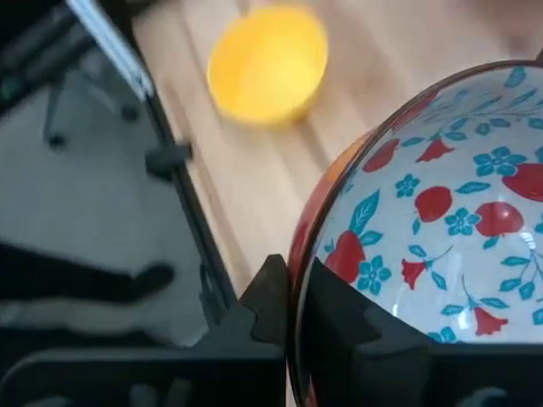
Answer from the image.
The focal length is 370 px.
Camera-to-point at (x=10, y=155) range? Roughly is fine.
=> Approximately 150cm.
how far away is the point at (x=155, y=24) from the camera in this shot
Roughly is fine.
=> Roughly 47cm.
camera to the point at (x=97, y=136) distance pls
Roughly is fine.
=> Close to 136cm.
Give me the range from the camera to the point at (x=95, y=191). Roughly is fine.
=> It's 132cm away.
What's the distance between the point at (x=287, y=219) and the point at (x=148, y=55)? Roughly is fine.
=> Approximately 29cm.
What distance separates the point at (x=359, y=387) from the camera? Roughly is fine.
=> Its depth is about 6cm.
